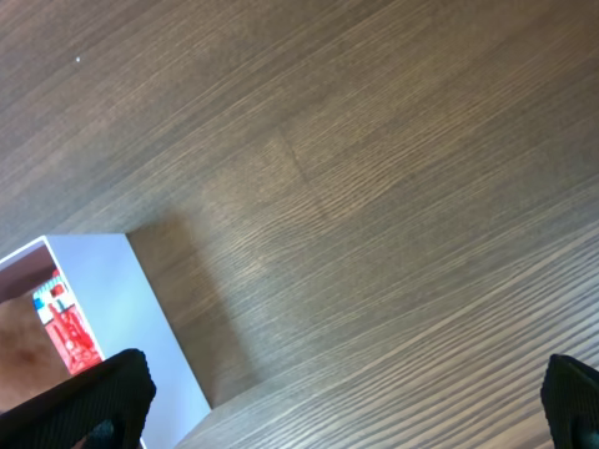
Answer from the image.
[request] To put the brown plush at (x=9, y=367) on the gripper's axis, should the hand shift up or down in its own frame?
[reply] down
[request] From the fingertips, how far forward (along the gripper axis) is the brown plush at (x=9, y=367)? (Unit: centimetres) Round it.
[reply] 17 centimetres
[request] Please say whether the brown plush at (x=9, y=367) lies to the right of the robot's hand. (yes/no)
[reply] no
